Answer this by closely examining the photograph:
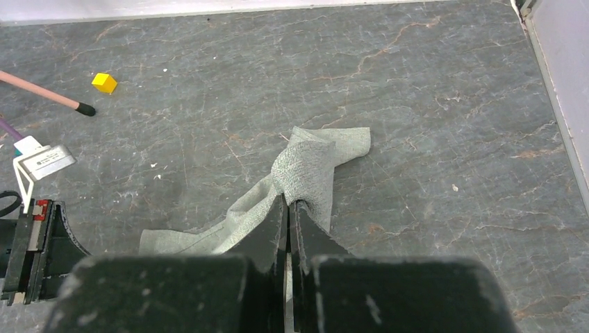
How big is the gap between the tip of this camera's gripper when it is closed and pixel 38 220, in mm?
284

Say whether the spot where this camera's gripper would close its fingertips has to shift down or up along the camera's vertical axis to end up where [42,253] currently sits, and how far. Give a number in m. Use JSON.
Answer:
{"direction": "down", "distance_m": 0.067}

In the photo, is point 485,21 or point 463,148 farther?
point 485,21

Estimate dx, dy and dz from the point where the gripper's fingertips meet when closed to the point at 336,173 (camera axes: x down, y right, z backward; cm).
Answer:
(-0.8, 6.4, -28.5)

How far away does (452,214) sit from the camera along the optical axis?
389 millimetres

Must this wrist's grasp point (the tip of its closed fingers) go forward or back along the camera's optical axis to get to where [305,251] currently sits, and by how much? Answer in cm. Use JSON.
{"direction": "back", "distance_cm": 6.9}

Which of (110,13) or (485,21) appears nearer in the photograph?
(485,21)

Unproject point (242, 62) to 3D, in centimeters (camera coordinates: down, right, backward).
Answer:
(-19.5, -9.4, -55.4)

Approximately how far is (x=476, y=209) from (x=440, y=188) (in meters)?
0.05

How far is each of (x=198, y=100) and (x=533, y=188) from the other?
52.0 centimetres

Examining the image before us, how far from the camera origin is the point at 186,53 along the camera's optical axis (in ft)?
1.91

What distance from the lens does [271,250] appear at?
0.08 metres

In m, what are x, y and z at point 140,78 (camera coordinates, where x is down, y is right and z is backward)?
(-0.170, -0.291, -0.570)

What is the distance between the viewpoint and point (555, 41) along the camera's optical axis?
0.49 m

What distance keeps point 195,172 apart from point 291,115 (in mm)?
176

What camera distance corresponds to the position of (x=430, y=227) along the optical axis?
386 mm

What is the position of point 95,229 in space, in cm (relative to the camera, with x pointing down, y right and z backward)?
(9.2, -29.6, -44.6)

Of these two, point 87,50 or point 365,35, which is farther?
point 87,50

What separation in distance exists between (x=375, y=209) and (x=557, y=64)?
38.7 cm

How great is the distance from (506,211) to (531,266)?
6.8cm

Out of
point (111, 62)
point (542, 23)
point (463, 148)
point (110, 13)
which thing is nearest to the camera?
point (463, 148)

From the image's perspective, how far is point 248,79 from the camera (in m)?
0.53

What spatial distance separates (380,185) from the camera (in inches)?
16.48

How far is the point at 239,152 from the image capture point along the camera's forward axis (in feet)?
1.54

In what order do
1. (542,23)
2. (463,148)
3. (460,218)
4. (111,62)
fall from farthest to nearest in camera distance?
(111,62)
(542,23)
(463,148)
(460,218)

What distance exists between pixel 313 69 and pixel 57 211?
41.6cm

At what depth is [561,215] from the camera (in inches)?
14.65
